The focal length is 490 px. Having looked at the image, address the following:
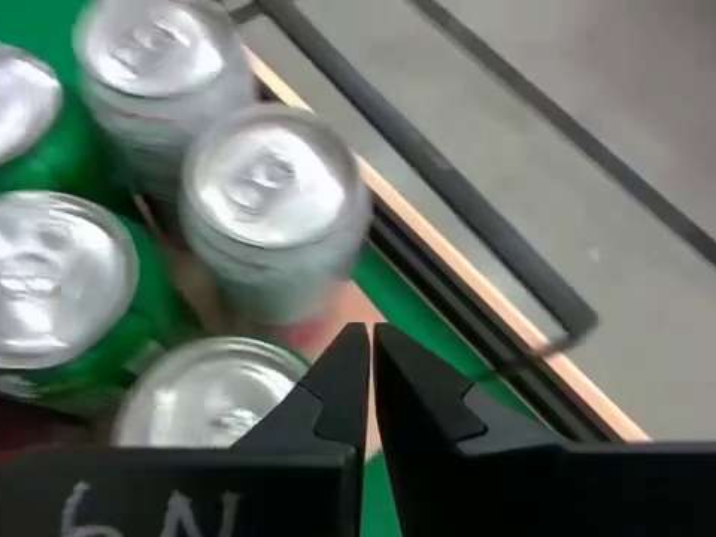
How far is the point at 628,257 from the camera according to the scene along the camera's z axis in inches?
54.29

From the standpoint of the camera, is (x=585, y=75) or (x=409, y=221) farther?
(x=585, y=75)

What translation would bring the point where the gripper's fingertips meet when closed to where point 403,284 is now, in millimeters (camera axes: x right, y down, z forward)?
(25, -8, 219)

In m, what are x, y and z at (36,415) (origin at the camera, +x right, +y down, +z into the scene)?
(-0.117, 0.053, 0.169)

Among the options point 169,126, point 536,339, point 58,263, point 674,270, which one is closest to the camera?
point 58,263

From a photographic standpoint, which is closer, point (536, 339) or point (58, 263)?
point (58, 263)

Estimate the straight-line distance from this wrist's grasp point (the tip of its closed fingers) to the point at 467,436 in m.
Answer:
0.049

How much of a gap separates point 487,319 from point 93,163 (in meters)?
0.240

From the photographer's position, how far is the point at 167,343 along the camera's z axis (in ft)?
0.497

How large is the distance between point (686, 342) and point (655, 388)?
0.172 meters

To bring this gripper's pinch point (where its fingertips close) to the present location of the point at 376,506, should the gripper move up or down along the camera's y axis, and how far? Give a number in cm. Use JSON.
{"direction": "down", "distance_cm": 11.3}

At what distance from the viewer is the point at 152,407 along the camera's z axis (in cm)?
12.5

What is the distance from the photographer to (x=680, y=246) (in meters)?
1.419

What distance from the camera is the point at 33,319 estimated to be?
13.0 cm

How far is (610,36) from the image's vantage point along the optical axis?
174.7cm

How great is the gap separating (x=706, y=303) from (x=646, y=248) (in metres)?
0.206

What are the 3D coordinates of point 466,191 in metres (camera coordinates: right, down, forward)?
(0.033, -0.024, 0.152)

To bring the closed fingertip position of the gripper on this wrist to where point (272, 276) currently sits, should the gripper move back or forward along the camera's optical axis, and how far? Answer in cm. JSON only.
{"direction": "forward", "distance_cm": 4.3}

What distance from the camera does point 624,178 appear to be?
149.4 cm

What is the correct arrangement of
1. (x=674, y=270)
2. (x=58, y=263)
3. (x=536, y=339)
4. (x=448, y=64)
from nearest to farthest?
(x=58, y=263) → (x=536, y=339) → (x=674, y=270) → (x=448, y=64)

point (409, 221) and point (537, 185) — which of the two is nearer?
point (409, 221)

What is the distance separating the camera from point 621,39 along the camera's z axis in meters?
1.746

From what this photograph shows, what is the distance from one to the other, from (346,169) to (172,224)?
0.120 metres

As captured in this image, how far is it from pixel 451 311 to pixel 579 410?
97 mm

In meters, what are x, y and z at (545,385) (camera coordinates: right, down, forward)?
(0.116, 0.073, 0.306)

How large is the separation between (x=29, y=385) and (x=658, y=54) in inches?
83.67

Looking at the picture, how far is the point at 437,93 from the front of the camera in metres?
1.534
